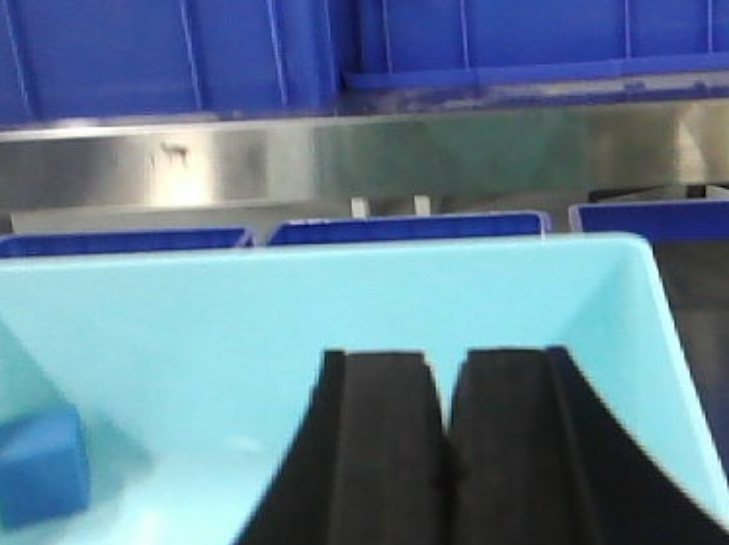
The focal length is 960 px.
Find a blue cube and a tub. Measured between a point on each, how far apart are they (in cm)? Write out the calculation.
Blue cube: at (38, 461), depth: about 41.2 cm
Tub: at (307, 264), depth: about 43.0 cm
Difference across the image: about 13.8 cm
Depth difference = 43.0 - 41.2 = 1.8 cm
Total distance = sqrt(difference across the image^2 + depth difference^2) = sqrt(13.8^2 + 1.8^2) = 13.9 cm
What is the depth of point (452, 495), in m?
0.090
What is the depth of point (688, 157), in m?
0.632
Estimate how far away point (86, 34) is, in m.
0.726
